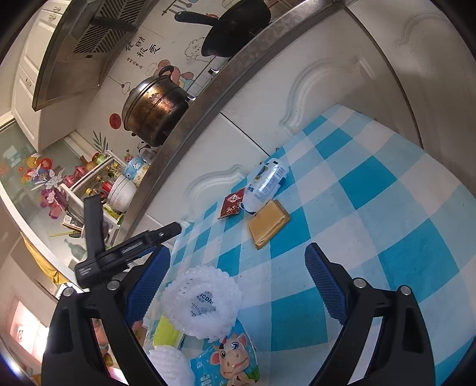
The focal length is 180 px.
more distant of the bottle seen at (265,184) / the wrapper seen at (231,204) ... The wrapper.
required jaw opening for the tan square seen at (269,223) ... 0.062 m.
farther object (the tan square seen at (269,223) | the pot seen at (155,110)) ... The pot.
